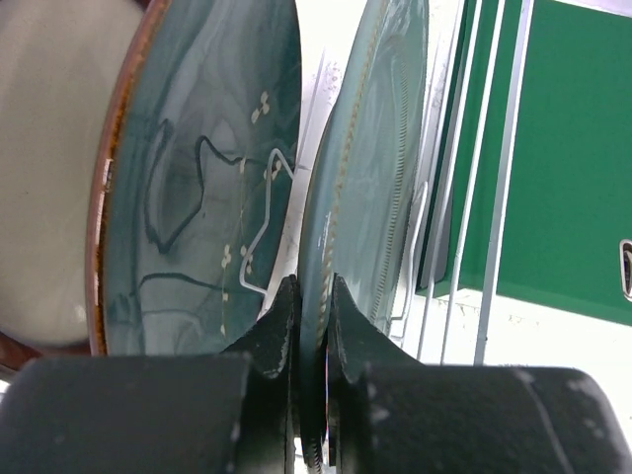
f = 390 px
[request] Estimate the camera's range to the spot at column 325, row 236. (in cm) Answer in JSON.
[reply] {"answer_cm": 9.9}
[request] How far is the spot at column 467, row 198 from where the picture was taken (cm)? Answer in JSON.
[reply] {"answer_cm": 24.7}
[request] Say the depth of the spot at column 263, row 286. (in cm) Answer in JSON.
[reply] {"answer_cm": 27.4}
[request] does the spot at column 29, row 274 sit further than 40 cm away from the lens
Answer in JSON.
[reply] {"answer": false}
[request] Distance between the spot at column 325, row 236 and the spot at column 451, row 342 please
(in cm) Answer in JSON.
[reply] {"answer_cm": 23.8}
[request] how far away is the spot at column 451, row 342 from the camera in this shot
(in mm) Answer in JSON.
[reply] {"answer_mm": 299}
